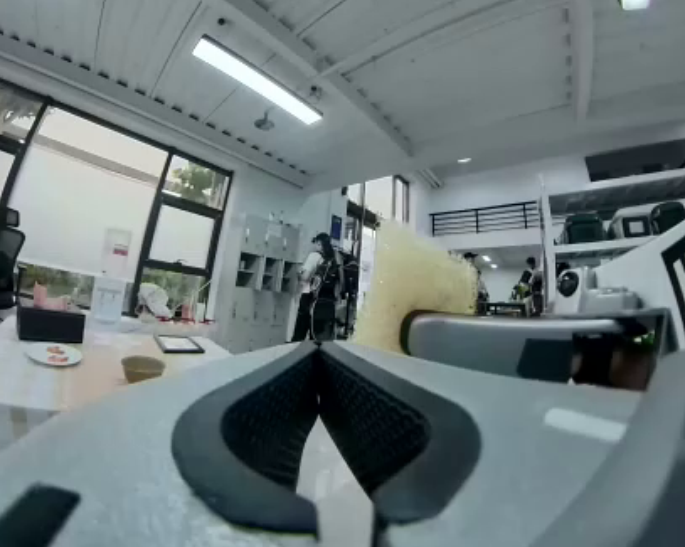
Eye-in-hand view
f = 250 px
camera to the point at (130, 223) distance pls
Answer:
2.47 m
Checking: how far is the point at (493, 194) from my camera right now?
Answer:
5.14 m
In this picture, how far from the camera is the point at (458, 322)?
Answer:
0.11 m
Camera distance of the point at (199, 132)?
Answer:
2.63 m
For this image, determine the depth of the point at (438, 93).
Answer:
2.04 m
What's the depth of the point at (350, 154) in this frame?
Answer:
3.37 m
